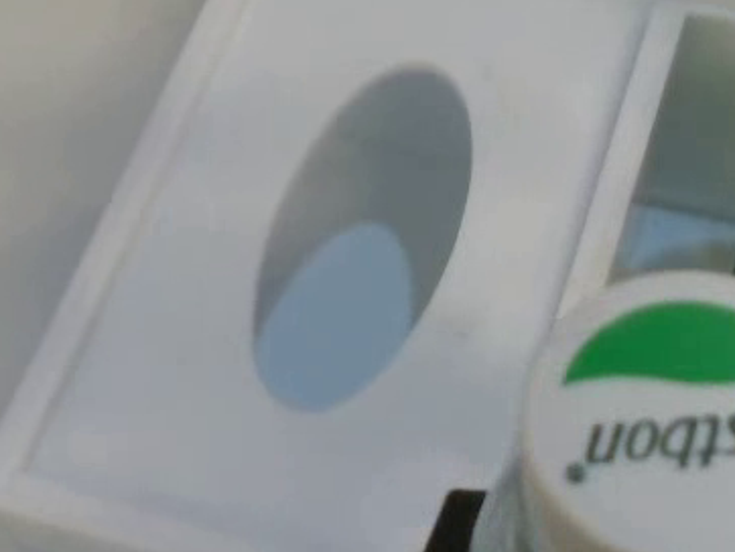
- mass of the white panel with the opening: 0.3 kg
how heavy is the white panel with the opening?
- the white panel has a mass of 0.3 kg.
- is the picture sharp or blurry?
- a bit blurry
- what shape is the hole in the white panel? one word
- oval
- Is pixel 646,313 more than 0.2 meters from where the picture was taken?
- No
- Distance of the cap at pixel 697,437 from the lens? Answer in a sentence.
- Looking through the camera, the cap at pixel 697,437 is about 0.119 meters away.
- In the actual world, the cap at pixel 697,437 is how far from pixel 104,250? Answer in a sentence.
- The distance separating the cap at pixel 697,437 and pixel 104,250 is roughly 0.172 meters.
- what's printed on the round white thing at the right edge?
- a green shape and dark lettering
